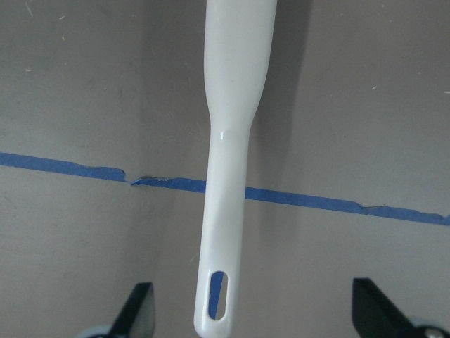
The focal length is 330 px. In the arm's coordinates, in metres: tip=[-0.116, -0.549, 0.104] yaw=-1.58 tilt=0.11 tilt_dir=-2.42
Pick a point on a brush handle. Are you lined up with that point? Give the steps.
Brush handle: at (240, 24)
Where the gripper would land: (242, 255)
Error right in the image ≈ 0.002 m
Error up in the image ≈ 0.132 m
Image right, in the arm's axes = (cos(yaw), sin(yaw)) = (cos(-1.58), sin(-1.58)) = (-0.009, -1.000)
Image up, in the arm's axes = (-sin(yaw), cos(yaw)) = (1.000, -0.009)
Move = error right × image right + error up × image up = 0.002 × (-0.009, -1.000) + 0.132 × (1.000, -0.009) = (0.132, -0.003) m
Goal = tip + move = (-0.116, -0.549) + (0.132, -0.003) = (0.016, -0.552) m
Length of the move = √(0.132² + (-0.003)²) = 0.132 m
Lined up (within 0.02 m)? 0.132 ≥ 0.02, so no
